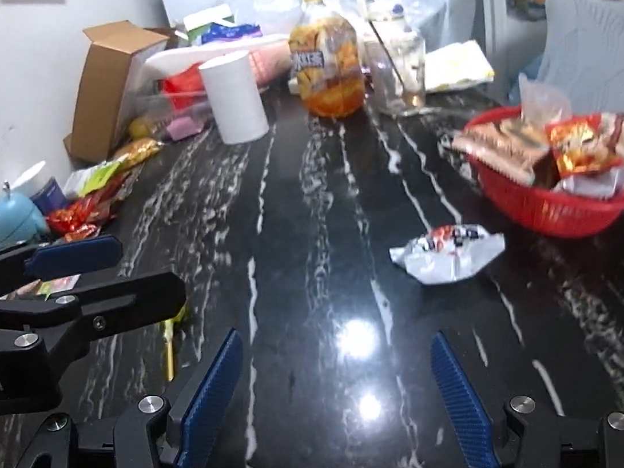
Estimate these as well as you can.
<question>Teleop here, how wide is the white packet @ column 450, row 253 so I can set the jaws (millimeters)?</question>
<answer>Approximately 40 millimeters</answer>
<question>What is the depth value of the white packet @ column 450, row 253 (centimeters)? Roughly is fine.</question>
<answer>Approximately 23 centimeters</answer>
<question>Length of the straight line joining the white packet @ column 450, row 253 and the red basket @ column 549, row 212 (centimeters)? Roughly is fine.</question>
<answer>Approximately 8 centimeters</answer>
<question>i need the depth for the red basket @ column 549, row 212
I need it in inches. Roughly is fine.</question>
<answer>Approximately 9 inches</answer>
